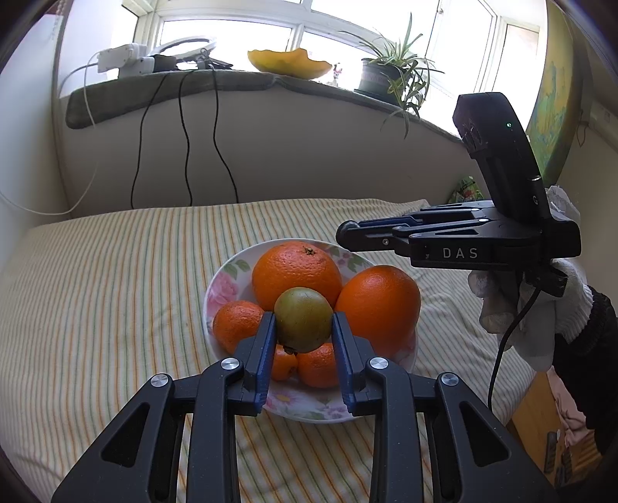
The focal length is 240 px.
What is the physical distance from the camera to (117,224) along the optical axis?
24.4 centimetres

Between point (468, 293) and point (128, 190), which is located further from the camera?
point (128, 190)

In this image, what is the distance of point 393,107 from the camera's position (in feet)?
1.527

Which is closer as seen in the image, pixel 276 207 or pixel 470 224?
pixel 470 224

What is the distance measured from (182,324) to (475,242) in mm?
218

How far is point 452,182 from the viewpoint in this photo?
0.723 m

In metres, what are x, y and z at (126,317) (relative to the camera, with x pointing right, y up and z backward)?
(-0.160, -0.055, -0.165)

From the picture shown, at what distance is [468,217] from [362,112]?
1.417 feet

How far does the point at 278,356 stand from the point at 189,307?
0.103 meters

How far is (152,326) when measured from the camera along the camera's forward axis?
6.62 inches

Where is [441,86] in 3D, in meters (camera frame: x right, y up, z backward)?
(1.004, 1.241, -1.181)

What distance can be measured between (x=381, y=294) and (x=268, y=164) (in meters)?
0.405

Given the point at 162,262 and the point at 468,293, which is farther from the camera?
the point at 468,293

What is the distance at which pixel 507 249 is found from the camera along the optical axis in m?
0.087

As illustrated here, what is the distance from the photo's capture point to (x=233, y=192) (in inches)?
19.24

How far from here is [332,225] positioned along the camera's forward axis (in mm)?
342

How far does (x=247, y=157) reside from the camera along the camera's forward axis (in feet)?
1.443

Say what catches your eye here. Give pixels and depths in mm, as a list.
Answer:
- green-brown plum (303, 320): 109 mm
- floral plate (221, 288): 184 mm
